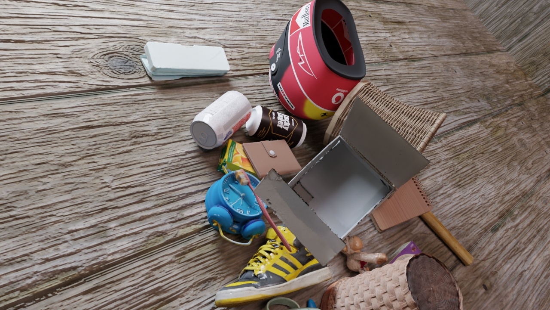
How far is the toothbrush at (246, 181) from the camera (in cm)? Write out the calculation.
Edge pixels: (234, 171), (291, 250)
True span across the line of sight ≈ 17.5 cm
Apparent span = √((291 − 234)² + (250 − 171)²) = 97 px
Focal length ≈ 390 px
Distance = focal length × true span / apparent span = 390 × 17.5 / 97 = 70.4 cm
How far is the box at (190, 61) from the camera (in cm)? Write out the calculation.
Edge pixels: (141, 61), (228, 61)
True span across the line of sight ≈ 19.8 cm
Apparent span = 228 − 141 = 87 px
Distance = focal length × true span / apparent span = 390 × 19.8 / 87 = 88.8 cm
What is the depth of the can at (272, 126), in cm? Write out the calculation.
Edge pixels: (248, 119), (305, 138)
True span across the line of sight ≈ 13.8 cm
Apparent span = √((305 − 248)² + (138 − 119)²) = 60 px
Distance = focal length × true span / apparent span = 390 × 13.8 / 60 = 89.7 cm
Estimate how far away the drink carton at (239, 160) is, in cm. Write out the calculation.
Edge pixels: (216, 169), (254, 170)
True span across the line of sight ≈ 7.9 cm
Apparent span = √((254 − 216)² + (170 − 169)²) = 38 px
Distance = focal length × true span / apparent span = 390 × 7.9 / 38 = 81.1 cm
